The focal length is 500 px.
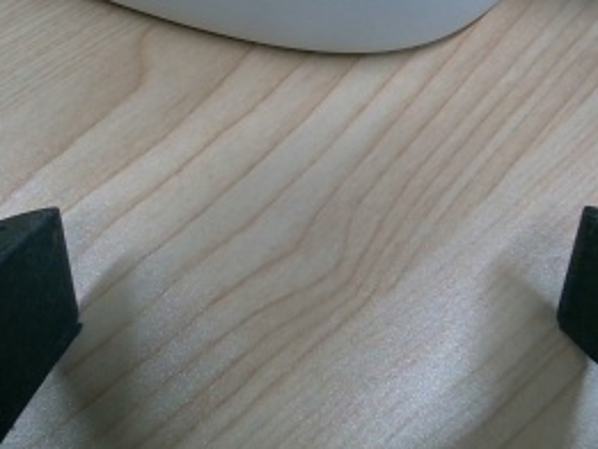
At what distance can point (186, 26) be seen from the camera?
12.5 centimetres

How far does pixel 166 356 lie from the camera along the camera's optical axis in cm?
9.2

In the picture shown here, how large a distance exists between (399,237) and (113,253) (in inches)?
2.32

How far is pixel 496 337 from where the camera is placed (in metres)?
0.096

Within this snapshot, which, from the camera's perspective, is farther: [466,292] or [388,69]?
[388,69]

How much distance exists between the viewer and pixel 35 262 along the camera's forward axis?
0.072 meters

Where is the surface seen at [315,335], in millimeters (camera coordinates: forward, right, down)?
(95, 3, 21)

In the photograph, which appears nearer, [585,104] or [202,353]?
[202,353]

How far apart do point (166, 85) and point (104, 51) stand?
19 mm

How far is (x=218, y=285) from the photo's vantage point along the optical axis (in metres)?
0.098

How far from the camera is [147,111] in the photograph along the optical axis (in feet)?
0.374

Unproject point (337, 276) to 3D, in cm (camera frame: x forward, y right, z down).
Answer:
(10.0, 0.8, 1.0)

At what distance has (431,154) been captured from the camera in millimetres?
112

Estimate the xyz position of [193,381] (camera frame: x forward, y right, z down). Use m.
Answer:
(0.090, -0.020, 0.029)

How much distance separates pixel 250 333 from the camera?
0.309 feet

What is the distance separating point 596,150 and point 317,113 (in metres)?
0.064

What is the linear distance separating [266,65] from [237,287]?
0.056 meters

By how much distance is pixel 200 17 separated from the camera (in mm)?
118

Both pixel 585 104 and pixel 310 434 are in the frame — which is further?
pixel 585 104

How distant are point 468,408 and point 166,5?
0.109 metres

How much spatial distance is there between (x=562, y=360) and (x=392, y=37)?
77 mm
